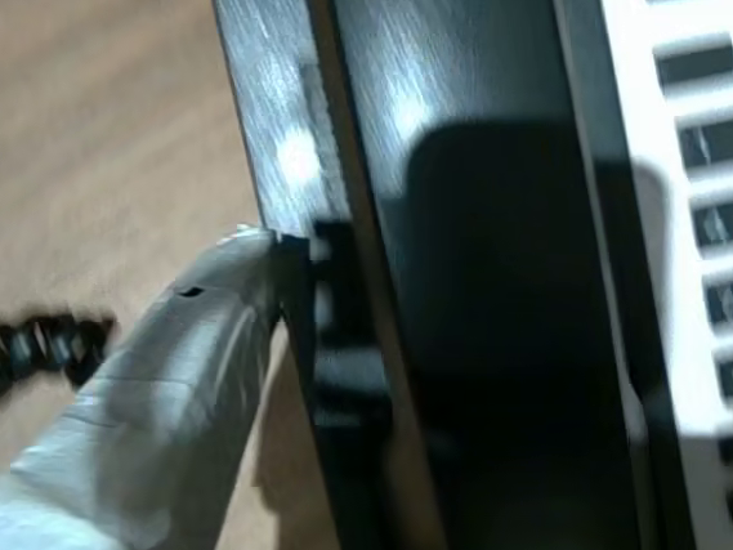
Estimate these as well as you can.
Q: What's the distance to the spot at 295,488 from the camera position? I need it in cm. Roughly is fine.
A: 21 cm
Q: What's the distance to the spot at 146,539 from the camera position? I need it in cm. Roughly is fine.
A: 6 cm
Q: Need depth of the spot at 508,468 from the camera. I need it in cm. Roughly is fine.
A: 12 cm
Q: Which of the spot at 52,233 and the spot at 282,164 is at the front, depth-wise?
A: The spot at 282,164
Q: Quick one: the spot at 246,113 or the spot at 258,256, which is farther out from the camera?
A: The spot at 246,113
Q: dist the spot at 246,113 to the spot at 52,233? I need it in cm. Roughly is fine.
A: 7 cm
